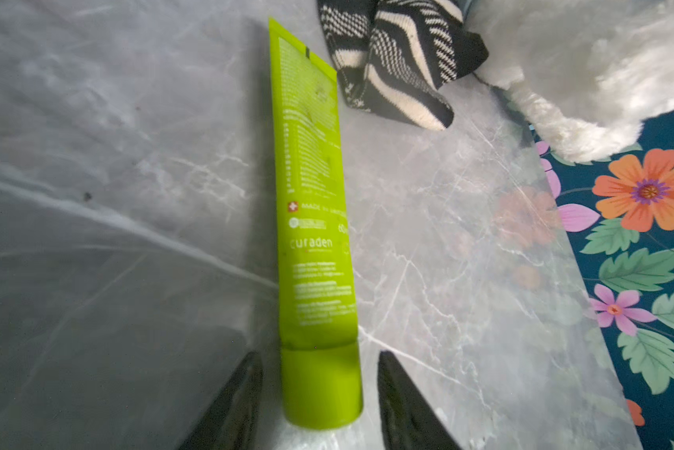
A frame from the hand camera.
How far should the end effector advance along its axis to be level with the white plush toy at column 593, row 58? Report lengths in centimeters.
11.0 cm
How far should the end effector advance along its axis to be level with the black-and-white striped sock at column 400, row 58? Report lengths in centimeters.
13.1 cm
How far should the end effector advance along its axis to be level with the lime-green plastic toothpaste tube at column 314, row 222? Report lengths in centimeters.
2.4 cm
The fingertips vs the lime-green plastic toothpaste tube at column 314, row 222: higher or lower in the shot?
Lower
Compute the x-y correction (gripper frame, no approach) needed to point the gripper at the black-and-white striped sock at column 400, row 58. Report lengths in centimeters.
Right: 4.8 cm; up: 9.5 cm
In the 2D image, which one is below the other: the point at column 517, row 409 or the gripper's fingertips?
The point at column 517, row 409
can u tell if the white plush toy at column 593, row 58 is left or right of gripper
Right
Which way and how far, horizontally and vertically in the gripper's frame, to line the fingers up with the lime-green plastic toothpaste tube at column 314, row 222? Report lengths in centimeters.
Left: 0.4 cm; up: 4.1 cm
